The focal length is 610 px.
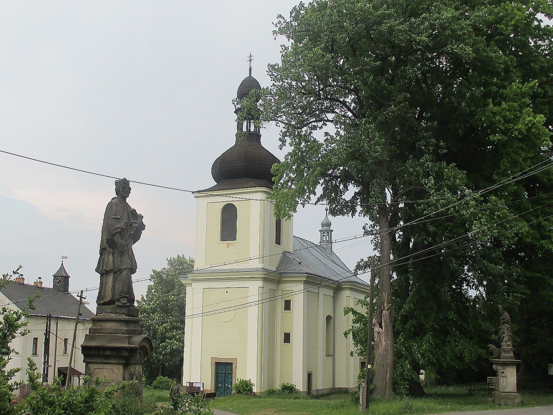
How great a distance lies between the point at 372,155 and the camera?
20.7 m

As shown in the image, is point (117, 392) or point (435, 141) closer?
point (117, 392)

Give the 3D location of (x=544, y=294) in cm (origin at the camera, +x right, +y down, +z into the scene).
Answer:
(977, 320, 2241)

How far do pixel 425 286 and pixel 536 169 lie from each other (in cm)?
567

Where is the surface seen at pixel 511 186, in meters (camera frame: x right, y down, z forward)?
(8.02, -0.69, 21.23)

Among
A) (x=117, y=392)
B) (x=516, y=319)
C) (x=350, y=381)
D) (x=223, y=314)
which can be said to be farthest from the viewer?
(x=350, y=381)

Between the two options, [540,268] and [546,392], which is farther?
[546,392]

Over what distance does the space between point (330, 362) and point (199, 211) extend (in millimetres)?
13254

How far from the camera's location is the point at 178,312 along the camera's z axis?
5066 cm

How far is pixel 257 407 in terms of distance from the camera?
22875 millimetres

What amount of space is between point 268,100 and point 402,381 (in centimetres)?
1157

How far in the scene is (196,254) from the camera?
36.0 meters

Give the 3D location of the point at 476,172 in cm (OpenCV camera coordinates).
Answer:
(750, -129, 2337)

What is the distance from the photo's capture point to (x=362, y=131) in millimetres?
20925

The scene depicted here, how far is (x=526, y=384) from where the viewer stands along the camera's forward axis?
28447mm

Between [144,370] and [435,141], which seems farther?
[144,370]

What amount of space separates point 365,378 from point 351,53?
11.1 meters

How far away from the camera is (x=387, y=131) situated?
22386 millimetres

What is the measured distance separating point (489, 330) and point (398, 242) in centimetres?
767

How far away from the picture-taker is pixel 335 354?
40.6 metres

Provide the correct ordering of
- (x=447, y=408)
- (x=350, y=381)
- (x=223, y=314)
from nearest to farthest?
1. (x=447, y=408)
2. (x=223, y=314)
3. (x=350, y=381)

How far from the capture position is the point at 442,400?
2248 cm

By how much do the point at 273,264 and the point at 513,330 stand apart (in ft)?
48.7
